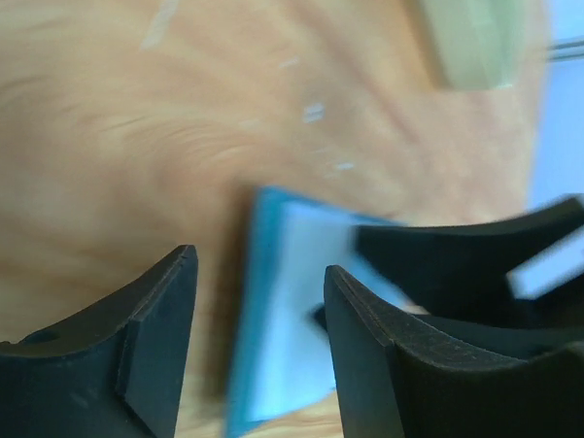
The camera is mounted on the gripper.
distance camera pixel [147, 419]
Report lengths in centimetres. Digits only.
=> 8.4
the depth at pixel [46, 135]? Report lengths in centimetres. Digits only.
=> 11.3
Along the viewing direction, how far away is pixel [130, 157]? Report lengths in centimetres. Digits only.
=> 13.5
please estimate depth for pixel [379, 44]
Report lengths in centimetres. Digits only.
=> 26.5
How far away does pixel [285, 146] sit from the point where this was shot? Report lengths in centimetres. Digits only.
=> 19.9
